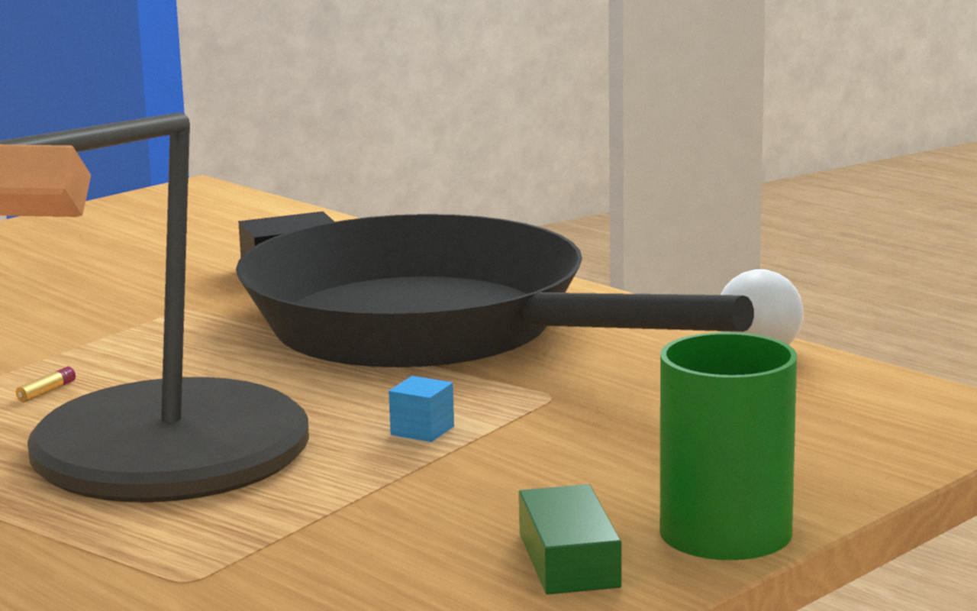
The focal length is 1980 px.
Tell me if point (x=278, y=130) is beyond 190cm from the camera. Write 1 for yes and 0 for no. 1
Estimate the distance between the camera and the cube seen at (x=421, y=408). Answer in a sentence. The cube seen at (x=421, y=408) lies at roughly 117.0cm from the camera.
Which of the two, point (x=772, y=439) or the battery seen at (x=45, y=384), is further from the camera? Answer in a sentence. In this photo, of point (x=772, y=439) and the battery seen at (x=45, y=384), the more distant one is the battery seen at (x=45, y=384).
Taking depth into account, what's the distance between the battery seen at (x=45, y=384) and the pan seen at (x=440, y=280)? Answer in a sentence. The pan seen at (x=440, y=280) lies at a distance from the battery seen at (x=45, y=384) of about 32.8cm.
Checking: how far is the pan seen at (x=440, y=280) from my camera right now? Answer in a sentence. The pan seen at (x=440, y=280) has a depth from the camera of 146.8cm.
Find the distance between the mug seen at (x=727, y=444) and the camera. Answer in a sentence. The z-distance from the camera to the mug seen at (x=727, y=444) is 99.4cm.
